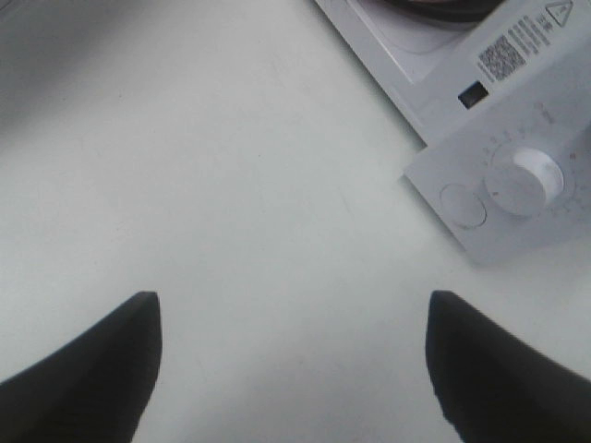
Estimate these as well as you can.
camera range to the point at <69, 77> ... 0.321 m
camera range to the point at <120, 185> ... 0.308 m
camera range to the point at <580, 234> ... 0.265 m
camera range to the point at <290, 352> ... 0.305 m
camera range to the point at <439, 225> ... 0.367 m
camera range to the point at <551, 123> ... 0.241 m
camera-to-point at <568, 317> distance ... 0.374 m
